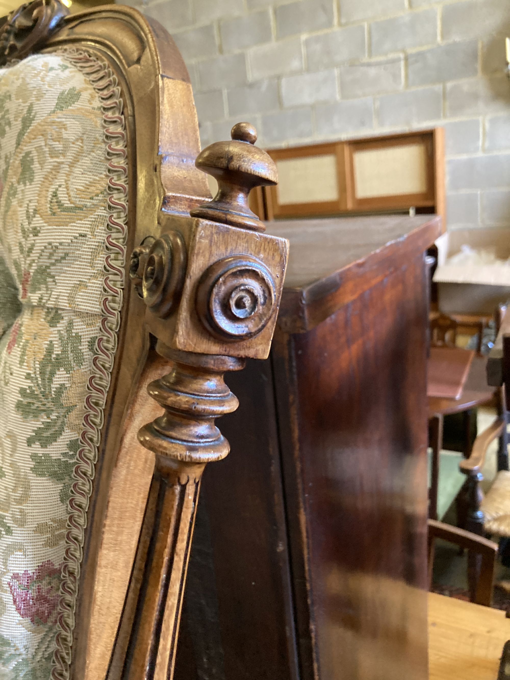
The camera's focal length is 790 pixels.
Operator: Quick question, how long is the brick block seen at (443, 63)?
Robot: 1.3 feet.
